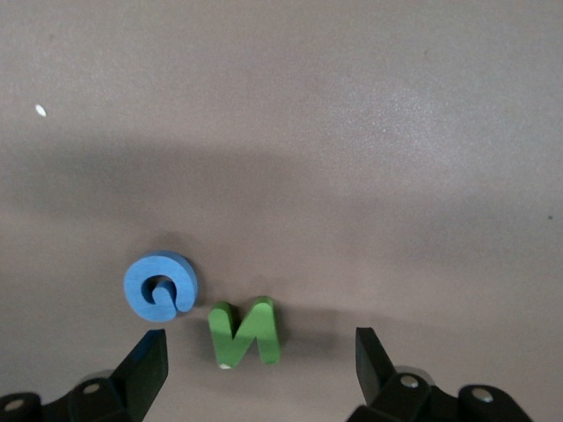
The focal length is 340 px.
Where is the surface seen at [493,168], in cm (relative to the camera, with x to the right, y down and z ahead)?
(9.4, -2.0, 15.1)

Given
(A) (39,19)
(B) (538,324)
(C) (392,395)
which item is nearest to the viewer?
(C) (392,395)

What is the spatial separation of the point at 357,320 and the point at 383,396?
2.65 inches

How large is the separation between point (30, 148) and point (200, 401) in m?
0.146

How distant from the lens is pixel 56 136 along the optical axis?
150 mm

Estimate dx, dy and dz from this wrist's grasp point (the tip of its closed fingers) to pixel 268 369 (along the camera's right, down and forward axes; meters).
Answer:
(0.003, 0.019, 0.006)

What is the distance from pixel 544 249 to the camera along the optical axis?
0.158 metres

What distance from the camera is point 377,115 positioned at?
14.7cm

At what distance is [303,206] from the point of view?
15.5 centimetres

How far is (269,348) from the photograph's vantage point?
158mm

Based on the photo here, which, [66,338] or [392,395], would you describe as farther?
[66,338]

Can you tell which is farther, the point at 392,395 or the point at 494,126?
the point at 494,126

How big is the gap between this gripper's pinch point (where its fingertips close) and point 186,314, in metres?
0.038

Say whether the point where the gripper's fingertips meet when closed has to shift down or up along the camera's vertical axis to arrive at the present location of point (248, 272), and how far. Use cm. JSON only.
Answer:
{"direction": "up", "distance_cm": 3.1}

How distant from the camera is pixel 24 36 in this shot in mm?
143

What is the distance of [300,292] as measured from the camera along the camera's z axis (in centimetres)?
16.2

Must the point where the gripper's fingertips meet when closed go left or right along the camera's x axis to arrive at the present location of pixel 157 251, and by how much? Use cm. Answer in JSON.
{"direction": "left", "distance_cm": 4.7}

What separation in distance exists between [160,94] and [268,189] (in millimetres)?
62

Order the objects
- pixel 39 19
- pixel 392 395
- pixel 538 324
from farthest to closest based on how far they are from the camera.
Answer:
1. pixel 538 324
2. pixel 39 19
3. pixel 392 395

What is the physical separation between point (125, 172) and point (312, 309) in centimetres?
10.8

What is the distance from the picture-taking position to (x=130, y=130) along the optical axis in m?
0.149

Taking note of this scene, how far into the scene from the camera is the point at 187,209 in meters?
0.156

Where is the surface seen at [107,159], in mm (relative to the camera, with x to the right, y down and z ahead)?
(-79, -24, 152)

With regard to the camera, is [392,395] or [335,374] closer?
[392,395]

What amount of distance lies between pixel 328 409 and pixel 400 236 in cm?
9.7

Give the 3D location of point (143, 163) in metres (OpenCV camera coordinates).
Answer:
(-0.063, -0.022, 0.152)

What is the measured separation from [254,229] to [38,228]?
101mm
